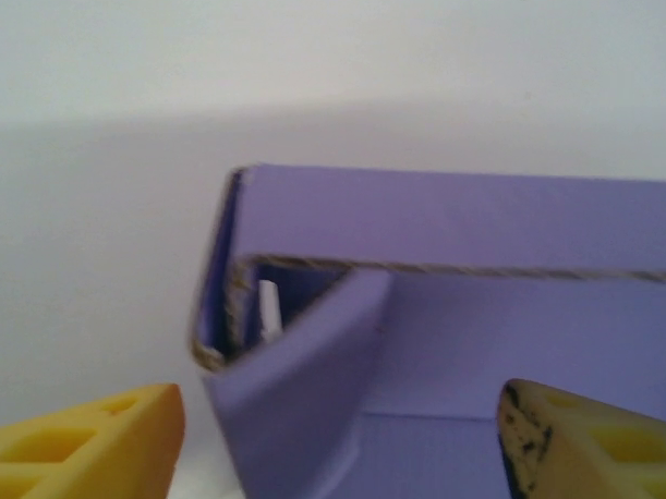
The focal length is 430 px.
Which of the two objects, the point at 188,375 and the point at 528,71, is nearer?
the point at 188,375

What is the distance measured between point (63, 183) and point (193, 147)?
0.046 meters

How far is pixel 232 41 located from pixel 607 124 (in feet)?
0.903

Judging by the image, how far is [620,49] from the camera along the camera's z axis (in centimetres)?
35.9

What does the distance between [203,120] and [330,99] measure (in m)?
0.063

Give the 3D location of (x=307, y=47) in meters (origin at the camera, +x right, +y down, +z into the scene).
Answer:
(-0.012, -0.099, 0.207)

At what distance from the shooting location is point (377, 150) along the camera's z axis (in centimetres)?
20.6

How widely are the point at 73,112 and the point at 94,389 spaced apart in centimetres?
9.5

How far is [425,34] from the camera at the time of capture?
0.249 meters

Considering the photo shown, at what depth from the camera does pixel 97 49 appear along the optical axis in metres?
0.160

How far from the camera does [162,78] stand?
169 mm

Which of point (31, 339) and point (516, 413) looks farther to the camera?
point (31, 339)

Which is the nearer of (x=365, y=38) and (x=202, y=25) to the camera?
(x=202, y=25)

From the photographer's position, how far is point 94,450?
0.063 metres

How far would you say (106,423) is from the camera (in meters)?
0.070

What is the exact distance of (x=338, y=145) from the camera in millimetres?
197

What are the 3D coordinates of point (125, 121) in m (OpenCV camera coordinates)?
(-0.077, -0.047, 0.157)

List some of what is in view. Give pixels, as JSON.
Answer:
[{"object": "paper box", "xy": [305, 398]}]
